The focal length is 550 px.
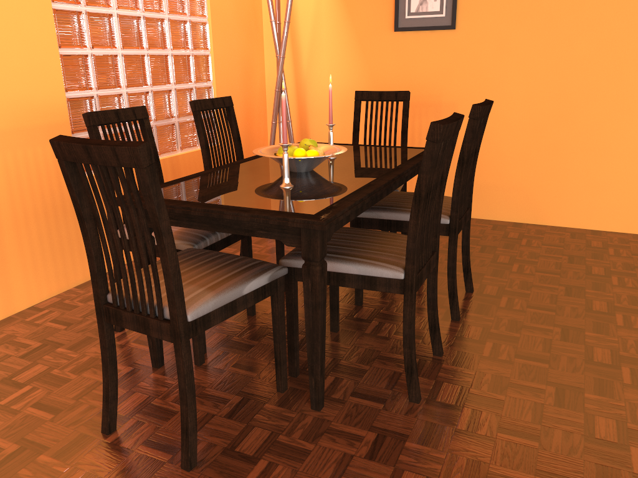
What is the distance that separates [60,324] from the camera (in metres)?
2.12

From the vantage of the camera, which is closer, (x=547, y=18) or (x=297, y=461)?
(x=297, y=461)

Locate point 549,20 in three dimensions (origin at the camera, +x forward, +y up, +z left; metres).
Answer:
(2.96, 1.17, -1.24)

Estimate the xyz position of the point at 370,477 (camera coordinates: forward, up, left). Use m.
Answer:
(1.32, -0.57, -0.12)

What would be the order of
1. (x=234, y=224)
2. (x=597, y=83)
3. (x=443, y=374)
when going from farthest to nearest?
(x=597, y=83)
(x=443, y=374)
(x=234, y=224)

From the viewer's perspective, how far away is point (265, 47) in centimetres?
370

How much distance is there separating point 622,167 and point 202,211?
2.51 meters

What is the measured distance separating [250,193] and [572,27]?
223cm

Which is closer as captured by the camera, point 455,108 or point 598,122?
point 598,122

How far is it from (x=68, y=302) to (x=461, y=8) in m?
2.56

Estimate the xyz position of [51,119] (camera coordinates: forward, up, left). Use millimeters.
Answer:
(2274, 494, 1101)

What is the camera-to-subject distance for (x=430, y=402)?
160cm

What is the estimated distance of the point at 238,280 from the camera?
4.70 feet

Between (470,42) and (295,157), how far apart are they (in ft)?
6.03

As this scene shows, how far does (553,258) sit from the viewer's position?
2.73 meters

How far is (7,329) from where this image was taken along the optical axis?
2.09m

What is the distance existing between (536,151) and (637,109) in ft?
1.75

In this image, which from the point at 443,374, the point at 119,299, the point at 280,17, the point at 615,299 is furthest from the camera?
the point at 280,17

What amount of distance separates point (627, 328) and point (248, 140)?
2.49m

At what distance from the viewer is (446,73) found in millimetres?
3257

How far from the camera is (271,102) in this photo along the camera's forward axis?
12.5 ft

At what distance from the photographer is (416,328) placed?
2.04 meters

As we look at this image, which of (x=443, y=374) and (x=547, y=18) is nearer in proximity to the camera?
(x=443, y=374)
